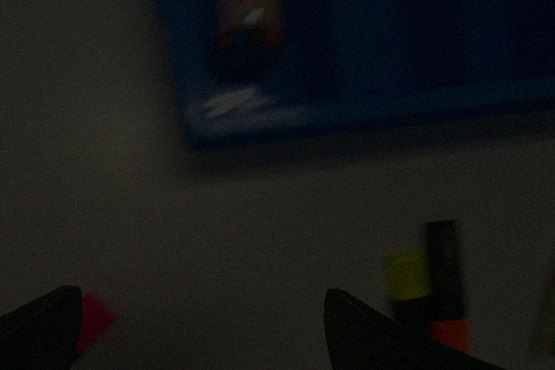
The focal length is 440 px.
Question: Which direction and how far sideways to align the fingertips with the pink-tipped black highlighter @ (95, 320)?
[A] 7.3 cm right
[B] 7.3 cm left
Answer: [B]

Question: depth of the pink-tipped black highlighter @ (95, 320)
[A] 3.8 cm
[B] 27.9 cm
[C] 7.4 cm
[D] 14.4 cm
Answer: [B]

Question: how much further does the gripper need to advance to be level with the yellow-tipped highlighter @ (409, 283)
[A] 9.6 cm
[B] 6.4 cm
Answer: [A]

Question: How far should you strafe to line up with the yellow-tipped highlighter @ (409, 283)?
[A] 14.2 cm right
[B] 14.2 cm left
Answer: [A]

